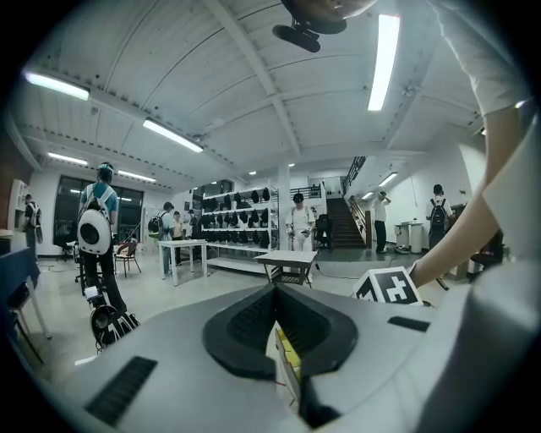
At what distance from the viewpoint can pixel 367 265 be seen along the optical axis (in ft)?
7.153

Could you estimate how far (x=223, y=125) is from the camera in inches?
76.65

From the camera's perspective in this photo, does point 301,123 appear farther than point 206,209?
No

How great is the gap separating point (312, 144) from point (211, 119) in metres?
2.100

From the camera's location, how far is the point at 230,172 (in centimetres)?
356.9

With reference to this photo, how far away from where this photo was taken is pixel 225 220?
280.9 centimetres

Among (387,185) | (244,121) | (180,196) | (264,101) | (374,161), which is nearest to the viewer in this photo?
(264,101)

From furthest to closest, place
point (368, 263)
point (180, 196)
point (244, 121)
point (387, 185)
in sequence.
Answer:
point (180, 196) > point (387, 185) > point (368, 263) > point (244, 121)

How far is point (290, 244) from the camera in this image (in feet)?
9.407

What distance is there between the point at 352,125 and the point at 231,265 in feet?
12.591

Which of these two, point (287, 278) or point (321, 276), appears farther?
point (321, 276)

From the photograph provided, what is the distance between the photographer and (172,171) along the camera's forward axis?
3.350 m

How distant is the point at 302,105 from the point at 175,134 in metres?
2.057

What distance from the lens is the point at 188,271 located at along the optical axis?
250.8cm

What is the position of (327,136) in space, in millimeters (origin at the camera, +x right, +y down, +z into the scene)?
(1151, -1683, 2260)

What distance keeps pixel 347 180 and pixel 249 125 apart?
4.666 m

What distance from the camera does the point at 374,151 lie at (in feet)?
6.990

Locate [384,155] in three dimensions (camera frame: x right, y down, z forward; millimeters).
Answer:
(2532, -1412, 2150)

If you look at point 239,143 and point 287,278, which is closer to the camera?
point 287,278

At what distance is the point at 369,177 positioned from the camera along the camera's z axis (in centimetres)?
377.5

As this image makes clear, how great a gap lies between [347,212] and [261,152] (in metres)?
4.286

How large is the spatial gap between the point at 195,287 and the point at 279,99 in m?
3.143

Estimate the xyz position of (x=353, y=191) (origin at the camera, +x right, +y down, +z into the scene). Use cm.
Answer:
(348.9, -111.4, 484.6)
